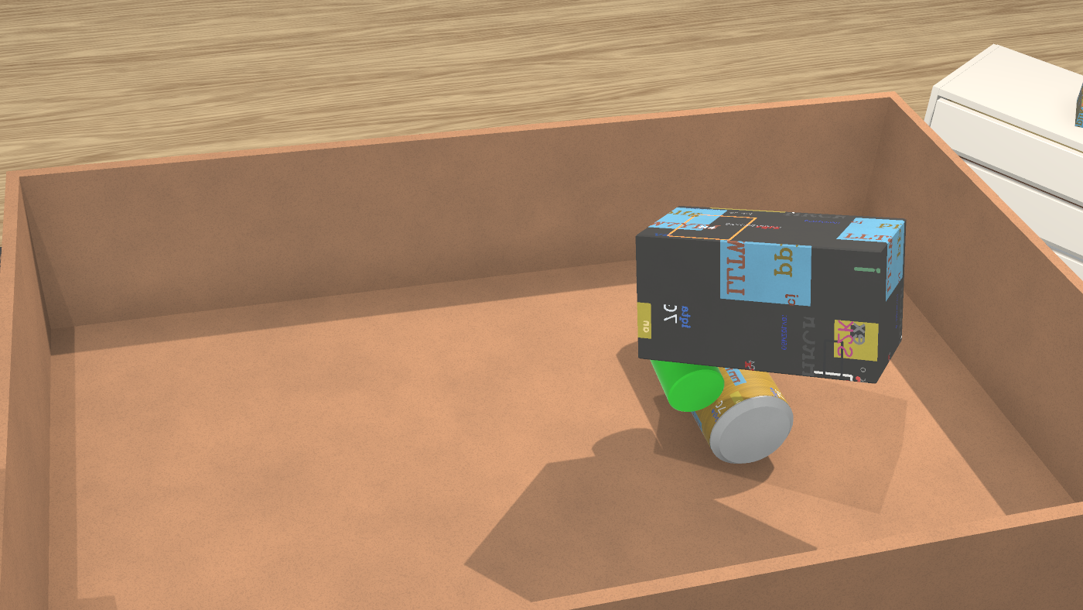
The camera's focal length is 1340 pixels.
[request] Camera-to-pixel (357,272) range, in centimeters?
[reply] 91.7 centimetres
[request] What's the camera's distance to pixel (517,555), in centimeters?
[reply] 74.4 centimetres
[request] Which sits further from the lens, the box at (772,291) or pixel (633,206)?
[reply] pixel (633,206)
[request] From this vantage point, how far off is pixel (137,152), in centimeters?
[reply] 270.4 centimetres
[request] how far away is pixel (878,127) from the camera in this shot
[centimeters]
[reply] 96.6 centimetres
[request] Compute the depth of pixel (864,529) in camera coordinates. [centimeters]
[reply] 77.5 centimetres
